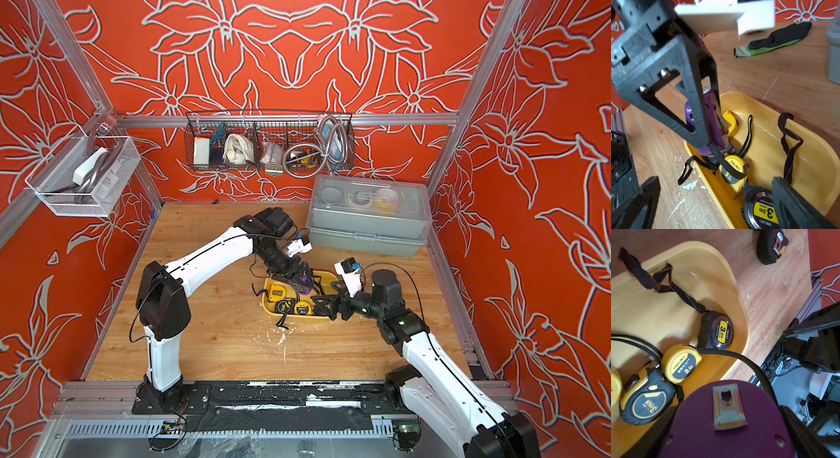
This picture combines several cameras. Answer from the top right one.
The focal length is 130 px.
Prompt: How far forward is the storage box at 815,168, measured from the fingertips along where the gripper points (m)?
Response: about 0.088 metres

Prompt: sideways offset the storage box at 815,168 vs gripper
[m]
Response: right: 0.159 metres

